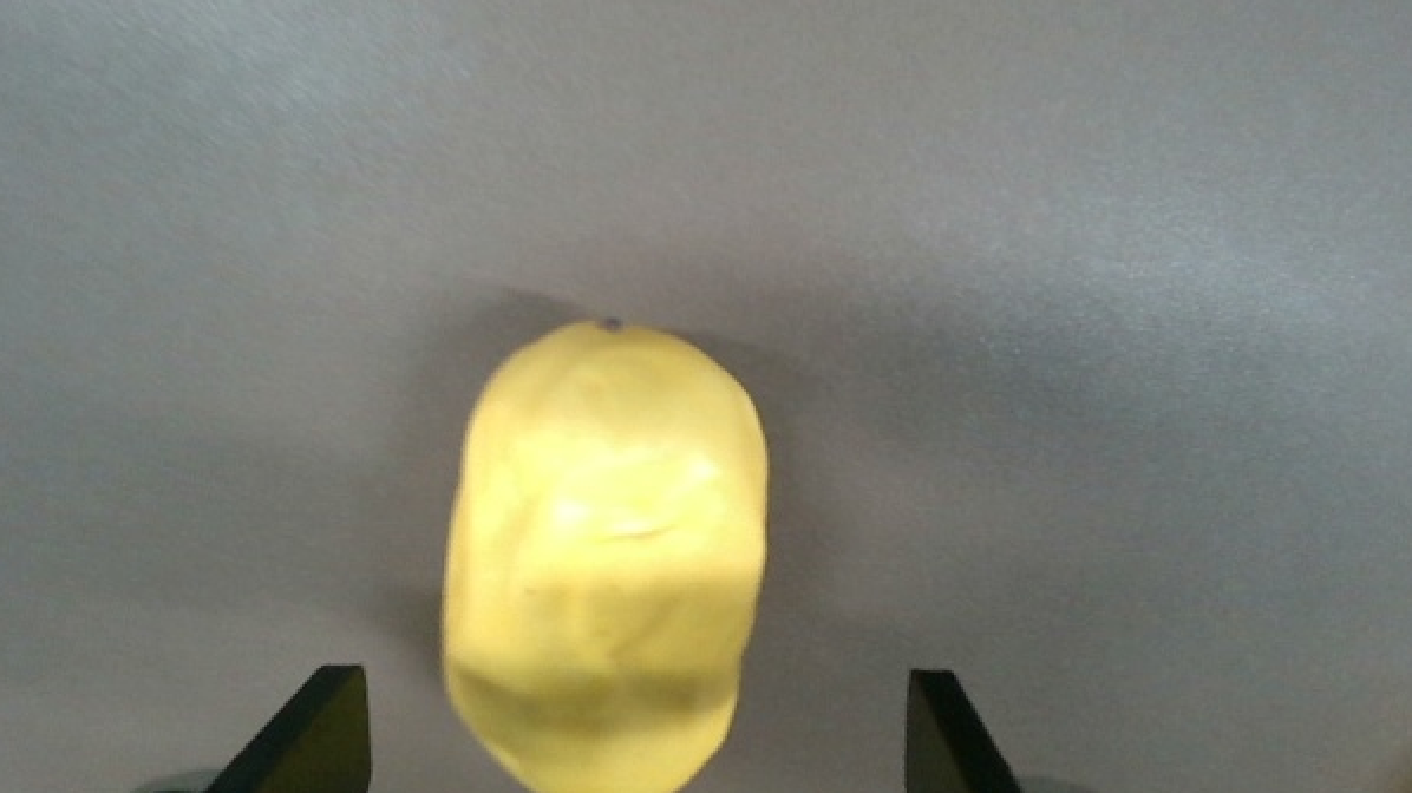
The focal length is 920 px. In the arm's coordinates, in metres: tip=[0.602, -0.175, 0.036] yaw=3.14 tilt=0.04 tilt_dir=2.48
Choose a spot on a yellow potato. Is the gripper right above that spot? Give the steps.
Yellow potato: at (603, 574)
Spot straight below the gripper: (639, 728)
Offset right in the picture ≈ -0.003 m
Offset up in the picture ≈ 0.037 m
Picture right, in the arm's axes = (cos(yaw), sin(yaw)) = (cos(3.14), sin(3.14)) = (-1.000, 0.002)
Picture up, in the arm's axes = (-sin(yaw), cos(yaw)) = (-0.002, -1.000)
Move = offset right × picture right + offset up × picture up = -0.003 × (-1.000, 0.002) + 0.037 × (-0.002, -1.000) = (0.003, -0.037) m
Target = tip + move = (0.602, -0.175) + (0.003, -0.037) = (0.605, -0.212) m
Length of the move = √(0.003² + (-0.037)²) = 0.037 m
Lined up (within 0.02 m)? 0.037 ≥ 0.02, so no
